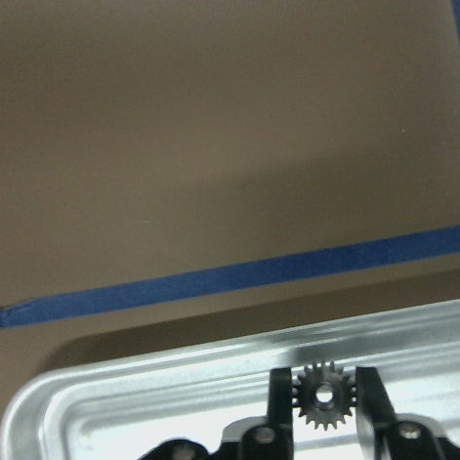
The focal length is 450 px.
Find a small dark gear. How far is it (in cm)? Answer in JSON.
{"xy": [323, 391], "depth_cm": 15.0}
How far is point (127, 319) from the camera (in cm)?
18.1
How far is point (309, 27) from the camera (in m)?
0.178
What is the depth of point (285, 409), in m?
0.127
